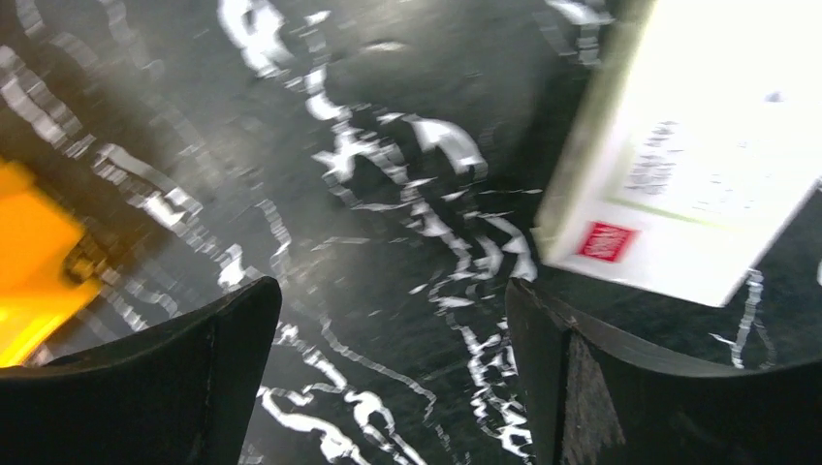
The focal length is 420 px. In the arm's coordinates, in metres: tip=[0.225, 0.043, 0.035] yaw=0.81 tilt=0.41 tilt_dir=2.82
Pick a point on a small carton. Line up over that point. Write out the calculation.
Small carton: at (709, 47)
Going straight down, the gripper lands at: (403, 249)
Offset right in the picture ≈ 0.084 m
Offset up in the picture ≈ 0.079 m
Picture right, in the arm's axes = (cos(yaw), sin(yaw)) = (cos(0.81), sin(0.81)) = (0.689, 0.724)
Picture up, in the arm's axes = (-sin(yaw), cos(yaw)) = (-0.724, 0.689)
Move = offset right × picture right + offset up × picture up = 0.084 × (0.689, 0.724) + 0.079 × (-0.724, 0.689) = (0.001, 0.115) m
New position = tip + move = (0.225, 0.043) + (0.001, 0.115) = (0.226, 0.158) m
Length of the move = √(0.001² + 0.115²) = 0.115 m
Lined up before the move (within 0.02 m)? 0.115 ≥ 0.02, so no
